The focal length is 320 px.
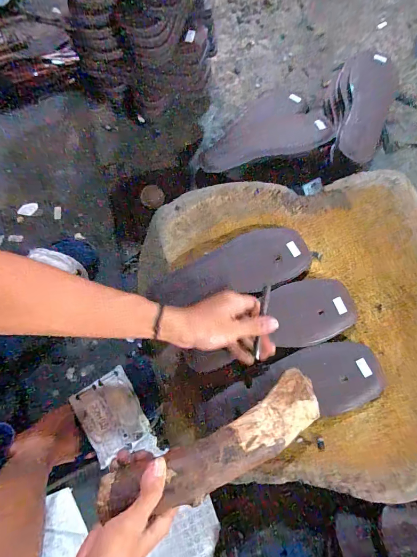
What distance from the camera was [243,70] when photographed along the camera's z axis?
2.239ft

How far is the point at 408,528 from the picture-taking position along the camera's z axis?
0.39m

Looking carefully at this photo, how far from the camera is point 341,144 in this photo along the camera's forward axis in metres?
0.56

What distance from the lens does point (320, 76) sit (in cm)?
66.2

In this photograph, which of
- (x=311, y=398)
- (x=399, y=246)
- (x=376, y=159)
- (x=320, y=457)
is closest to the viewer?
(x=311, y=398)

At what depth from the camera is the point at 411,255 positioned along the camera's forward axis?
46.6cm

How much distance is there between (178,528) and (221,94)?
0.77m

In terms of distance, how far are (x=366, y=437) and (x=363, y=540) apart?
0.420 feet

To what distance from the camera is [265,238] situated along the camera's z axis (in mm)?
489

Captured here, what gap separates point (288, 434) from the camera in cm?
36.8

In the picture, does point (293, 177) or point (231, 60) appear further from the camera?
point (231, 60)

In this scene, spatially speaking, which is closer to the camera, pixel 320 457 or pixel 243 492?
pixel 320 457

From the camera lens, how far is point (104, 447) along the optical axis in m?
0.46

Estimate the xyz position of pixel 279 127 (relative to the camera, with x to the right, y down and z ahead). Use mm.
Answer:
(143, -297, 606)

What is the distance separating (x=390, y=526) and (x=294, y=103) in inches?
28.14

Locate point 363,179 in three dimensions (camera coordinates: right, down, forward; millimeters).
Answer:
(247, -158, 481)

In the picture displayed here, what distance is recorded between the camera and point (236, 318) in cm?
39.8

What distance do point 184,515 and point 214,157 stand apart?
1.916ft

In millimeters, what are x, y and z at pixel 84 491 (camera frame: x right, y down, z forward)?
(-174, 302, 480)

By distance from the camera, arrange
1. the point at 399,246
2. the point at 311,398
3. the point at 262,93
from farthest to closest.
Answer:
the point at 262,93 > the point at 399,246 > the point at 311,398

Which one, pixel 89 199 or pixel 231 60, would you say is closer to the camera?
pixel 89 199

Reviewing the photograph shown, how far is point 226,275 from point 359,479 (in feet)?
1.06

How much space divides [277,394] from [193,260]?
232 millimetres
